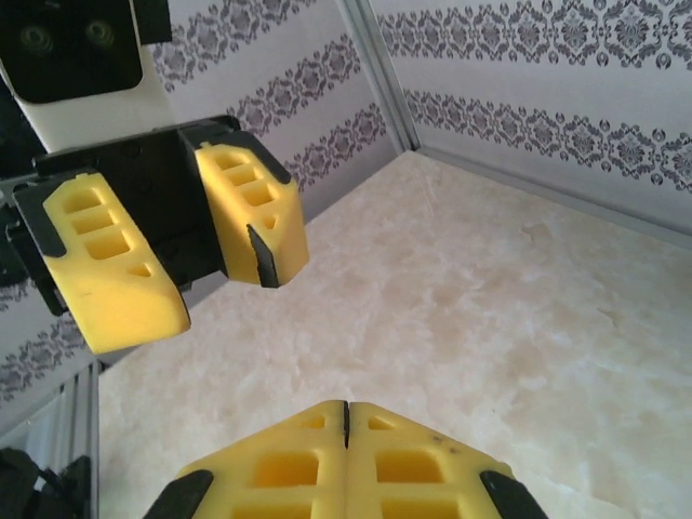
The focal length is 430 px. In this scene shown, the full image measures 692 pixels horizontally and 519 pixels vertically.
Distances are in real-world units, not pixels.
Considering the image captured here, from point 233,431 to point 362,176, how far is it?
550mm

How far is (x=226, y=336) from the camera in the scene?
661mm

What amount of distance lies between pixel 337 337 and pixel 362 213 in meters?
0.265

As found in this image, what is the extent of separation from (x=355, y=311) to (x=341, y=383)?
4.26 inches

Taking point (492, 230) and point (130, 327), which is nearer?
point (130, 327)

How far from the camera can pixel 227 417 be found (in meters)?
0.543

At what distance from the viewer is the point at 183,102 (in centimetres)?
66.7

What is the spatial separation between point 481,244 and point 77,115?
50.2cm

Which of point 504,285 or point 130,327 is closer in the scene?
point 130,327

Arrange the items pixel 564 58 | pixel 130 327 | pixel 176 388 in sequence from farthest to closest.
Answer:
pixel 176 388 → pixel 564 58 → pixel 130 327

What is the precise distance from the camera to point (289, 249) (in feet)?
0.461

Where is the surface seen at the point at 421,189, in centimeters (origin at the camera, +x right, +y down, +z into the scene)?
(12.7, -12.6, 72.3)

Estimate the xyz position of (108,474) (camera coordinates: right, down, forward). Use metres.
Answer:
(-0.312, 0.276, 0.553)

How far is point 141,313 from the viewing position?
0.118 metres

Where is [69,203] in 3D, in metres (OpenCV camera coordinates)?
(-0.088, -0.019, 0.134)

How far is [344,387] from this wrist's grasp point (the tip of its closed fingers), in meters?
0.421

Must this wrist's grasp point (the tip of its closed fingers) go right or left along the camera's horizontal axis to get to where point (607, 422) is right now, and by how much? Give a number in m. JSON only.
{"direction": "right", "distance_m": 0.221}

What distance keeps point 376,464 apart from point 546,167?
0.624 m

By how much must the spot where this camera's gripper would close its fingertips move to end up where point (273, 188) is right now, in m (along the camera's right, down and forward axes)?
(-0.027, -0.062, 0.057)

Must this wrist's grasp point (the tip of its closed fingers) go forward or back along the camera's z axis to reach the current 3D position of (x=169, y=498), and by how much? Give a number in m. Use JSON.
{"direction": "back", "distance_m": 0.036}

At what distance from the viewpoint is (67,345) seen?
735 millimetres

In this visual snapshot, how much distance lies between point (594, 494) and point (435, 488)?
0.356m

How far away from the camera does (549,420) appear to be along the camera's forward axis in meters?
0.379

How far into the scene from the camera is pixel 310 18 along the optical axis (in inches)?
27.65

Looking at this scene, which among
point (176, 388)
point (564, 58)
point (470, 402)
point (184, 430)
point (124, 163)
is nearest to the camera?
point (124, 163)

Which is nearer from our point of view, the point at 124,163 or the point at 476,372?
the point at 124,163

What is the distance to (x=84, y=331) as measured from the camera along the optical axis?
124 millimetres
